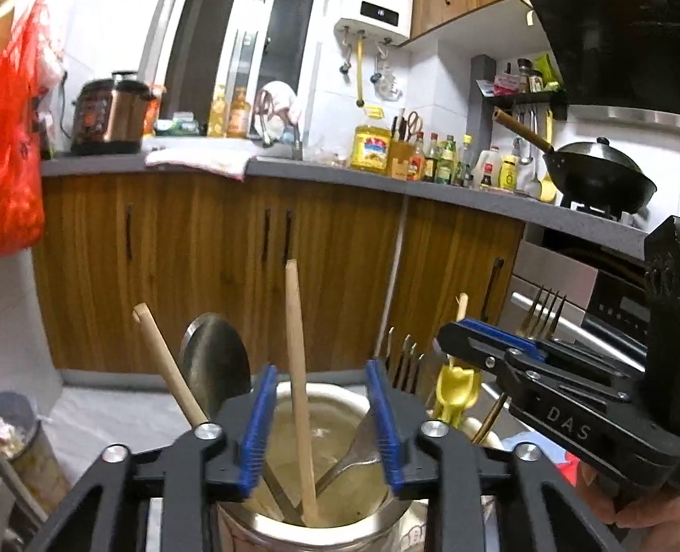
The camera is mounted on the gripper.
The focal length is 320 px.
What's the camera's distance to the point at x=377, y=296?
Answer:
Roughly 109.0 cm.
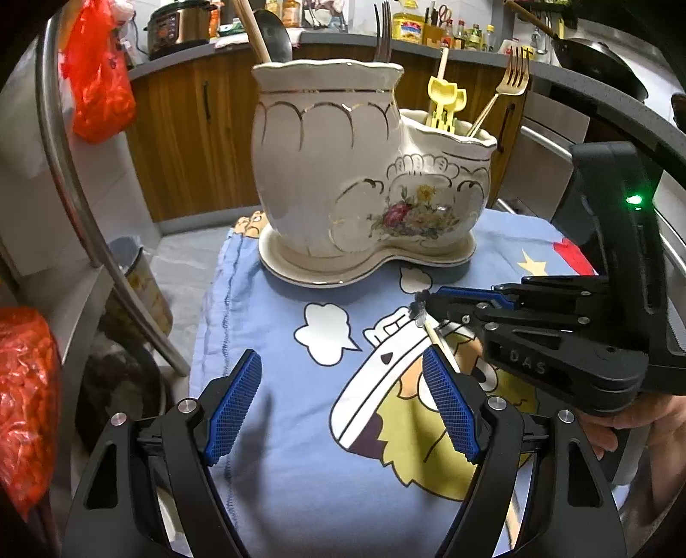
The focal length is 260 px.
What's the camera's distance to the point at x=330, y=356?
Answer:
Roughly 16.0 cm.
